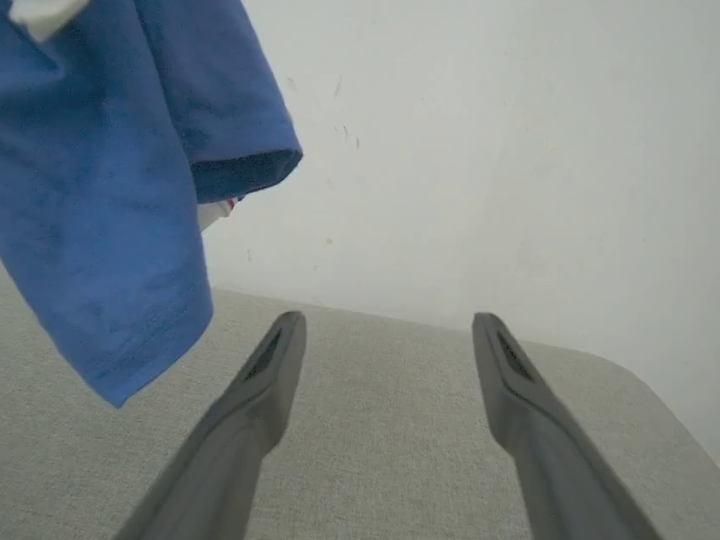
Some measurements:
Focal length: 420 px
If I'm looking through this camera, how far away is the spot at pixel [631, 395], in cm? Approximately 45.1 centimetres.
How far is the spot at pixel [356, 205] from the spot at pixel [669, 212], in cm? Approximately 45.9 centimetres.
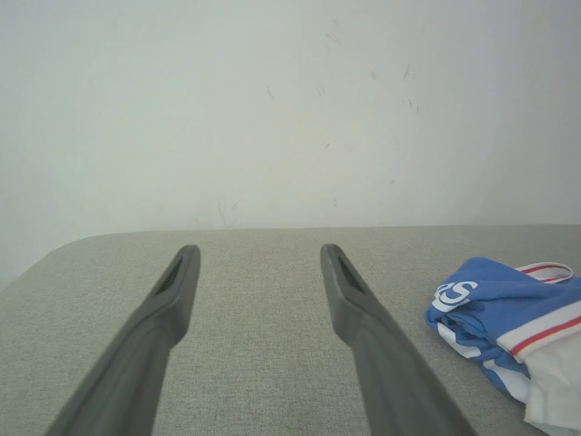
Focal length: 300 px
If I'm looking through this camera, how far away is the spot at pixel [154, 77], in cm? Approximately 55.7 centimetres.
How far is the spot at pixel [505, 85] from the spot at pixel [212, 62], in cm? Approximately 58.8 centimetres.
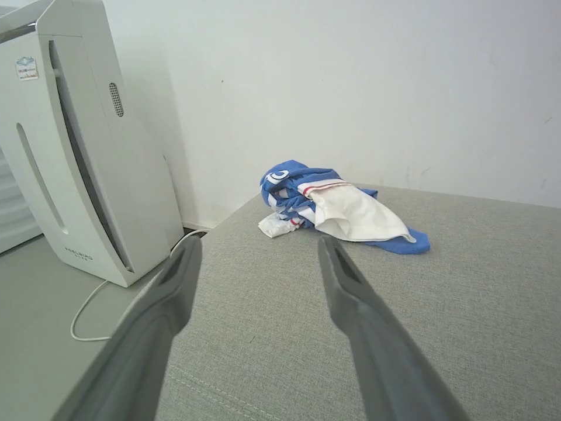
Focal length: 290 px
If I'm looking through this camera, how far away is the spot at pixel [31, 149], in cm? Approximately 72.7 centimetres.
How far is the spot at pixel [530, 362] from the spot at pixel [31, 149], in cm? Approximately 104.0 centimetres.
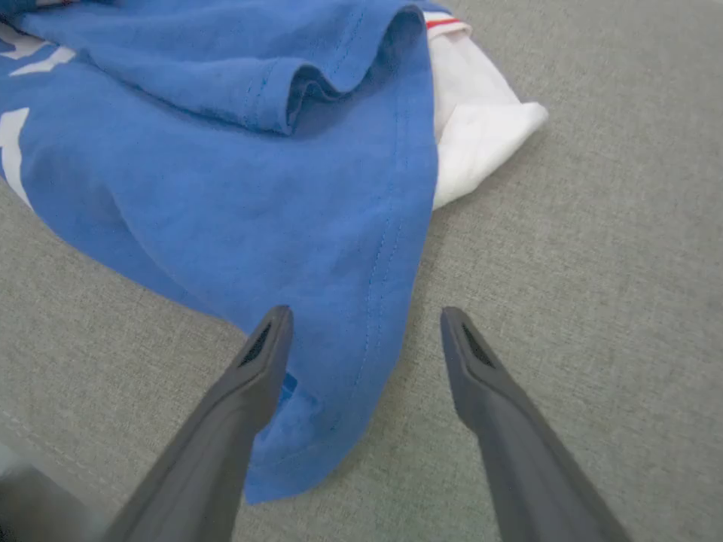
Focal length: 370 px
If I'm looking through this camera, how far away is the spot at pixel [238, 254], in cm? Approximately 13.1 centimetres.
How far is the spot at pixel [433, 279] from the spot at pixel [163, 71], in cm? Approximately 14.2 centimetres.
